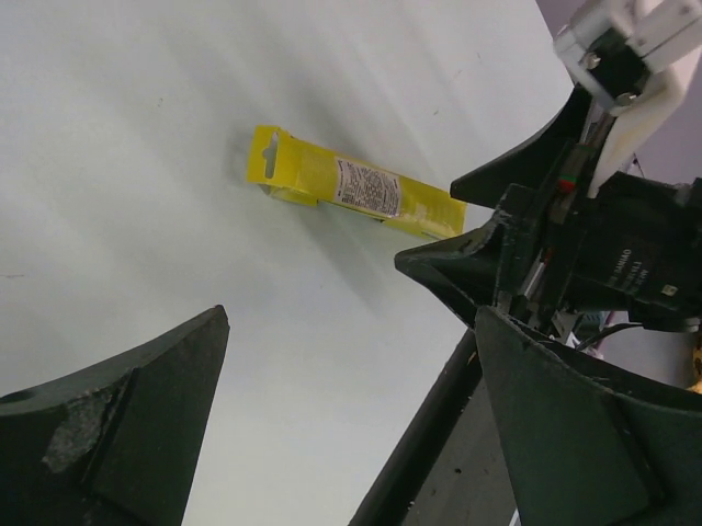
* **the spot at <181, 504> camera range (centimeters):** 11
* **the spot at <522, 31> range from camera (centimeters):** 50
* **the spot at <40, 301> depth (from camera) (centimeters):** 21
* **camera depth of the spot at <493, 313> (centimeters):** 13
